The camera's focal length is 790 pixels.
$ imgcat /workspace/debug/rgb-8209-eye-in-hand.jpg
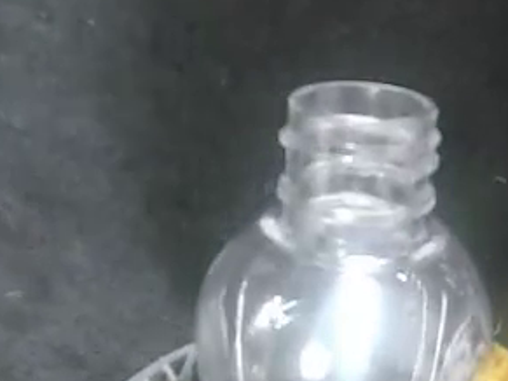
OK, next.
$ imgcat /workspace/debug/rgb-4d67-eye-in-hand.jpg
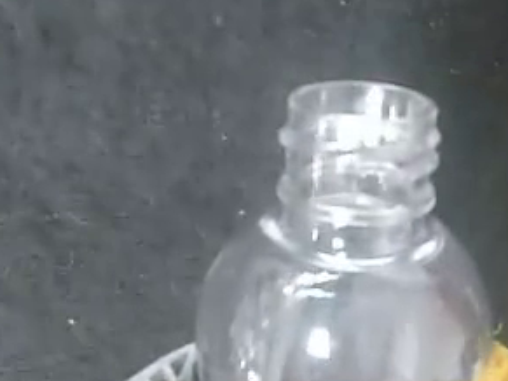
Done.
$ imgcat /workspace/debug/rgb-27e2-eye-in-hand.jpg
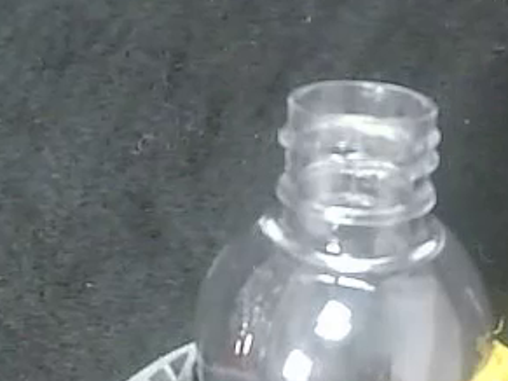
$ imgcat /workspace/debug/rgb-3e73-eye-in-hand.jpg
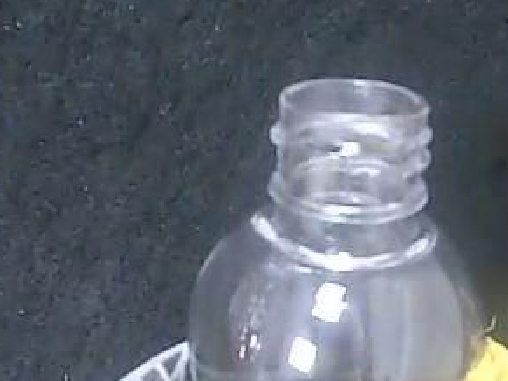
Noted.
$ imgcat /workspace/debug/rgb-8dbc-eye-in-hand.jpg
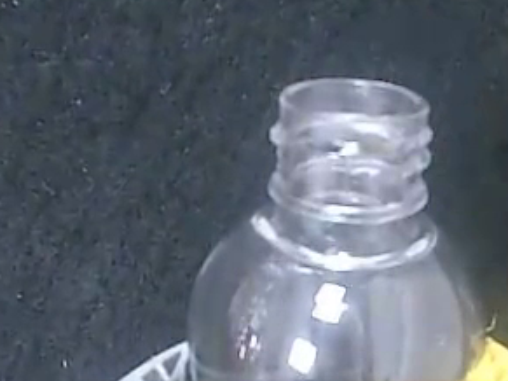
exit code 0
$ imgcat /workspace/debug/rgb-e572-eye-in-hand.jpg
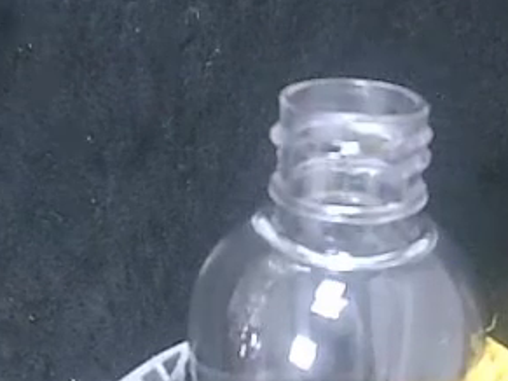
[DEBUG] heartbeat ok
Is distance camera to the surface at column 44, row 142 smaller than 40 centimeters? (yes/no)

Yes.

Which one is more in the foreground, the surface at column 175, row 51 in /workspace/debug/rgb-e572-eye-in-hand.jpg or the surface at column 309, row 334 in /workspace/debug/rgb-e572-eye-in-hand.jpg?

surface at column 309, row 334 in /workspace/debug/rgb-e572-eye-in-hand.jpg

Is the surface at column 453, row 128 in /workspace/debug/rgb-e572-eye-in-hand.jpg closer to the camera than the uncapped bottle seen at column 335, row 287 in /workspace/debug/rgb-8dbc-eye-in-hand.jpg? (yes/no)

No.

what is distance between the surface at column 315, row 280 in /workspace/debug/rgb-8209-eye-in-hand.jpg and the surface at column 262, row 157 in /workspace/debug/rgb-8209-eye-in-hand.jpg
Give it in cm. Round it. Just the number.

2

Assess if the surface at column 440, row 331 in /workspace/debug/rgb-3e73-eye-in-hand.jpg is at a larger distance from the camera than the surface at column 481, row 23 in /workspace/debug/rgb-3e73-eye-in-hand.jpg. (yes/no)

No.

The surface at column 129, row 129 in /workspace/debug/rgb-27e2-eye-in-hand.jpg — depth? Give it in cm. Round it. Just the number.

18

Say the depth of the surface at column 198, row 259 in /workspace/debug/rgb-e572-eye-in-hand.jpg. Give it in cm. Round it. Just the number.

18

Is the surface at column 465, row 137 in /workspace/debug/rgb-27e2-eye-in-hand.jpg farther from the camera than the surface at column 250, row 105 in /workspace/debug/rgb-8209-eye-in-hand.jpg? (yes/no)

Yes.

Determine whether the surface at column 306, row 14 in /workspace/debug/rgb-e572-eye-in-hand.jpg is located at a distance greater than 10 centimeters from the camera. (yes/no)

Yes.

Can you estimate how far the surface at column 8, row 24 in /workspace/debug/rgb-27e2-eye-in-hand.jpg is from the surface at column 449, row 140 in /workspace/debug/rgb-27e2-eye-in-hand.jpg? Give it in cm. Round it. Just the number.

10

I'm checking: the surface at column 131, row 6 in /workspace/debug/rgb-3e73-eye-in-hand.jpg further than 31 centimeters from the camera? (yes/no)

No.

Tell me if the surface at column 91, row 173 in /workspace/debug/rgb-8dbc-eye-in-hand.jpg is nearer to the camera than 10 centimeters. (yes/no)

No.

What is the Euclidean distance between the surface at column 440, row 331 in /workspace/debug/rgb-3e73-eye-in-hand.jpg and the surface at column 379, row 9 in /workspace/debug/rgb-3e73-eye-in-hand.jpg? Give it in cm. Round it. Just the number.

10

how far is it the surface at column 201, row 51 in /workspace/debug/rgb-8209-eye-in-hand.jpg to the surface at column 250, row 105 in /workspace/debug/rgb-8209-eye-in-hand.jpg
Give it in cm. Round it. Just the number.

1

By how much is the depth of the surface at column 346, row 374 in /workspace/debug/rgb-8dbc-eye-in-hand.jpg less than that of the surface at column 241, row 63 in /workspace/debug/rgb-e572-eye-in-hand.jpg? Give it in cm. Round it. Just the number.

9

